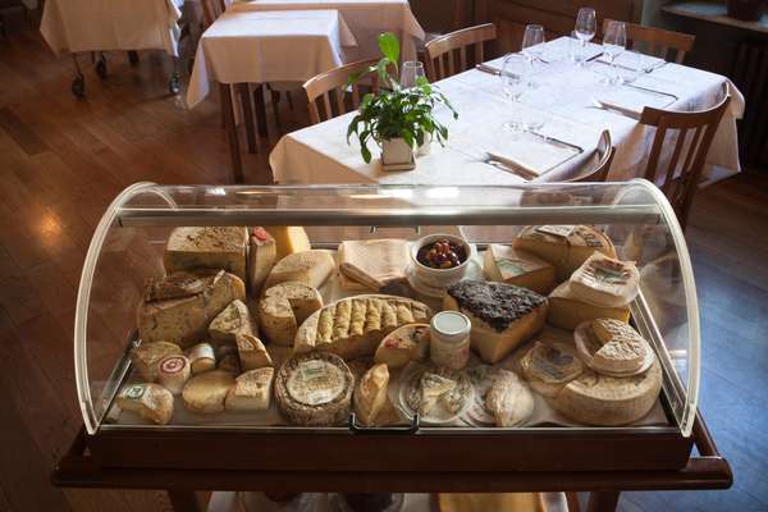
1. The length of the wine glass at x=513, y=83 is what?
approx. 0.19 m
2. Jaw opening for the bowl of olives at x=440, y=259?
approx. 0.10 m
3. I'm trying to tell which is farther from the camera, the aged hard cheese at x=357, y=324 or the wine glass at x=513, y=83.
the wine glass
4. How wide is the stemmed glass at x=615, y=45, for grasping purposes?
approx. 0.07 m
5. Out of the stemmed glass at x=615, y=45 and the bowl of olives at x=440, y=259, which is closer in?
the bowl of olives
6. How long does the stemmed glass at x=615, y=45 measure from end to end?
approx. 0.18 m
